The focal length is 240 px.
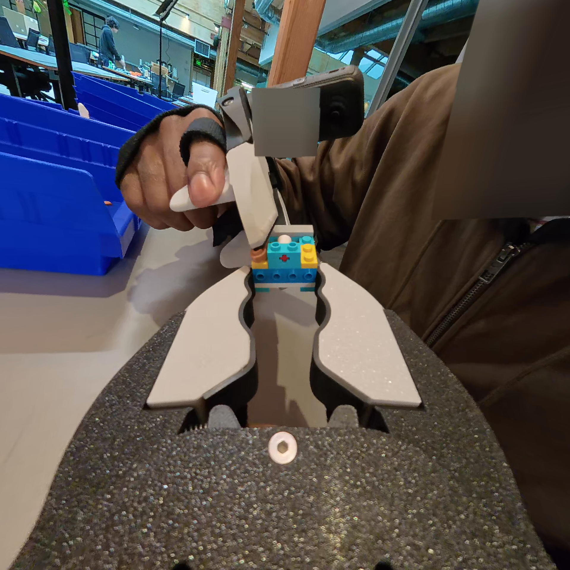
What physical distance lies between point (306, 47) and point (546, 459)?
184.9 centimetres

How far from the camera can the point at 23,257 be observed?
207 millimetres

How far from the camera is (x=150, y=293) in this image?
0.781 feet

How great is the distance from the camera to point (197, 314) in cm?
9.1

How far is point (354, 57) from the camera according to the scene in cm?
433.9

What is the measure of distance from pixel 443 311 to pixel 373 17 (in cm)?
512.5

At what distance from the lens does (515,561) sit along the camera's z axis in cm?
3.8

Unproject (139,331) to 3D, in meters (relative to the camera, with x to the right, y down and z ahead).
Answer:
(-0.122, 0.039, 0.200)

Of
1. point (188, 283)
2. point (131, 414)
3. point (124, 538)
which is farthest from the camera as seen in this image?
point (188, 283)

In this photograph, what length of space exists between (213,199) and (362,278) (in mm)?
258

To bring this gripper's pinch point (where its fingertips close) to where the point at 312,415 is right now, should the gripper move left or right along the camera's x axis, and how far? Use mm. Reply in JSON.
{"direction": "right", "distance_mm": 22}

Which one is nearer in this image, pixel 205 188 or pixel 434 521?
pixel 434 521

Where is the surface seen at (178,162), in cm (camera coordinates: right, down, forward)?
(-7.3, -8.4, 16.4)

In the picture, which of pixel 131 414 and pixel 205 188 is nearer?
pixel 131 414

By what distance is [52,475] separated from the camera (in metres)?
0.120

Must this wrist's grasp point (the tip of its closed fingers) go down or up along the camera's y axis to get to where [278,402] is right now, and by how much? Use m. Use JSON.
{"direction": "down", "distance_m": 0.101}

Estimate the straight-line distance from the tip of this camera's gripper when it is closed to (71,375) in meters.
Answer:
0.158

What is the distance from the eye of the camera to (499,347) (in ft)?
0.653

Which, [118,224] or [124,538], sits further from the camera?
[118,224]

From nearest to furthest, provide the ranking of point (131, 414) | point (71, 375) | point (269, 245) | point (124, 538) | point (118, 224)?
point (124, 538)
point (131, 414)
point (269, 245)
point (71, 375)
point (118, 224)

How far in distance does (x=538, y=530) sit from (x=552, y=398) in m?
0.088

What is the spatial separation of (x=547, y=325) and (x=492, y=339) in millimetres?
36

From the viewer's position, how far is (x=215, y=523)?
40 mm

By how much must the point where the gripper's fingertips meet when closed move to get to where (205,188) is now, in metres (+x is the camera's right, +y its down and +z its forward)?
(-0.040, -0.040, -0.023)

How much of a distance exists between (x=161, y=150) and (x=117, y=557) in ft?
0.659

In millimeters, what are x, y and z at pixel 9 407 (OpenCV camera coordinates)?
(-156, 69, 135)

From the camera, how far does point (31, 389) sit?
146 millimetres
